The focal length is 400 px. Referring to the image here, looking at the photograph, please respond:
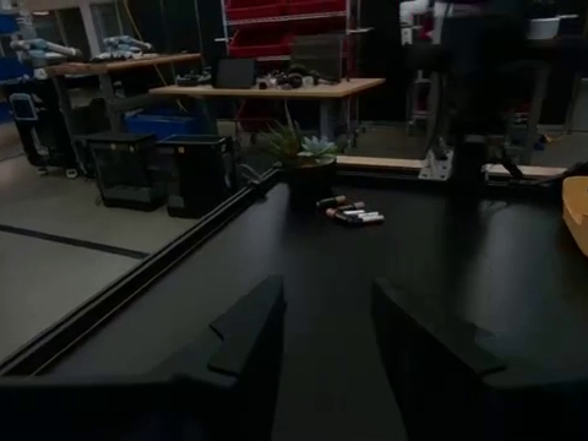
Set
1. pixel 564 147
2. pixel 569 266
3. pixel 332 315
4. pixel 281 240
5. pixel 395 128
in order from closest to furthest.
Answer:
pixel 332 315, pixel 569 266, pixel 281 240, pixel 564 147, pixel 395 128

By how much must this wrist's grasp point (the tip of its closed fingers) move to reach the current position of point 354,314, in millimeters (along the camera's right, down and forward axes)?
(54, 78, 306)

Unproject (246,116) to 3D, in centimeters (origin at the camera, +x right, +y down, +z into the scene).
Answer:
(-42.0, -92.2, 354.6)

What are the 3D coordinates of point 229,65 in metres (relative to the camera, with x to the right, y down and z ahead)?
(-0.473, -1.140, 2.920)

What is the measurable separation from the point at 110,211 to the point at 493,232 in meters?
2.78

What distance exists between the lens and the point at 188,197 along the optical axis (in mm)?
2603

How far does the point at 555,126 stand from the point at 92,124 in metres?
4.01

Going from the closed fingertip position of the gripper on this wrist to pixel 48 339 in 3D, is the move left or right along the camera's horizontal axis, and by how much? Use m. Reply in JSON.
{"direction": "left", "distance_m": 0.251}

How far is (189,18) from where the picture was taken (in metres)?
3.94

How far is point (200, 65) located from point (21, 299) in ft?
8.61

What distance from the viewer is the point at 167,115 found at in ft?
10.84

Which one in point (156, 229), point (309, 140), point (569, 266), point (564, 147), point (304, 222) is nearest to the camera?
point (569, 266)

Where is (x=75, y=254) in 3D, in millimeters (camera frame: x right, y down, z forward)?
(-1272, 196, 2285)

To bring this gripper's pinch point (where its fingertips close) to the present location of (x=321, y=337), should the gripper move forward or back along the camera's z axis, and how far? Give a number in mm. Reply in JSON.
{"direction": "forward", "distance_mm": 278}

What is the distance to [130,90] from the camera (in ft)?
11.78

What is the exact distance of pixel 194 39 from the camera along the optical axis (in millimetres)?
3962

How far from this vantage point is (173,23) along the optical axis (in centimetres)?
402.8

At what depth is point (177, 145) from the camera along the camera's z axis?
2.50 metres

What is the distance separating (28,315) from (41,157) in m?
2.36

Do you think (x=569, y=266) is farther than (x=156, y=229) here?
No

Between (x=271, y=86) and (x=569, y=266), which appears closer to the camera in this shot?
(x=569, y=266)

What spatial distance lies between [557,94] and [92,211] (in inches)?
150.37

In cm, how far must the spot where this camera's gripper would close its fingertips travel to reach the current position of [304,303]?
33.7

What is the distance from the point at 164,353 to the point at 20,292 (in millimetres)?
2030

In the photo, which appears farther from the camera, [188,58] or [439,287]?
[188,58]

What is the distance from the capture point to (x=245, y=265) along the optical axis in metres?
0.52

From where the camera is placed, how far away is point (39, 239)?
2506 millimetres
